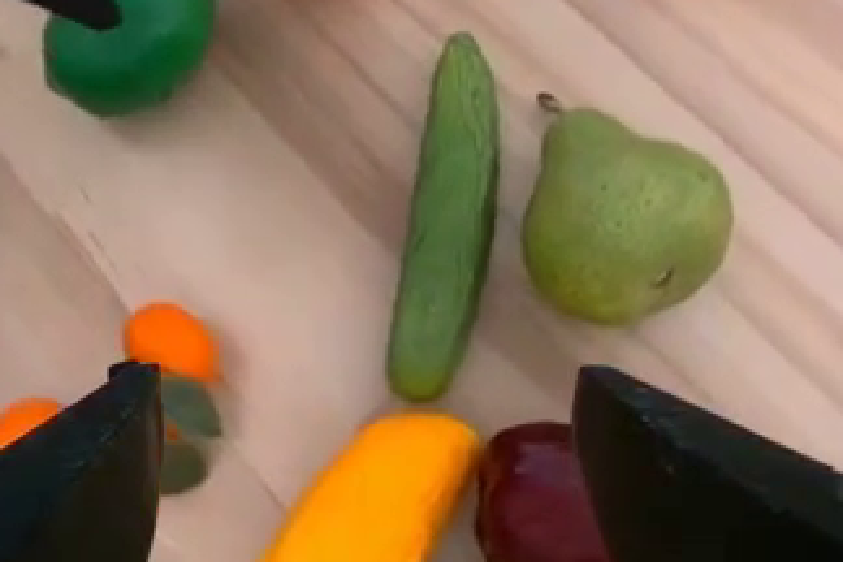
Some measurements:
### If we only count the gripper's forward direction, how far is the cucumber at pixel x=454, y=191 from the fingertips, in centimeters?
25.1cm

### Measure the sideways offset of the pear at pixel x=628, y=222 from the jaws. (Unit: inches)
Right by 4.3in

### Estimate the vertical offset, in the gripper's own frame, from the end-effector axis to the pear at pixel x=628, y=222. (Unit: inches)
Down by 1.6in

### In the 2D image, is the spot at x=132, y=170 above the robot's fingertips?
Yes

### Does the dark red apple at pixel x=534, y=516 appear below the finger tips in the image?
Yes

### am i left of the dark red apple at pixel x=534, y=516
Yes

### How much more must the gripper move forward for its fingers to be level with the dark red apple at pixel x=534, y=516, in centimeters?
15.4cm

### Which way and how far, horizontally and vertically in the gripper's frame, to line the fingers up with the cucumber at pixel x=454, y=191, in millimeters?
Right by 55mm, down by 46mm

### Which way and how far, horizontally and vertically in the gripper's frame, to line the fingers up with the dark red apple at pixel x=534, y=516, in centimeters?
Right by 7.4cm, down by 13.9cm

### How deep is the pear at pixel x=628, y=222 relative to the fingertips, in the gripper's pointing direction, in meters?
0.197m

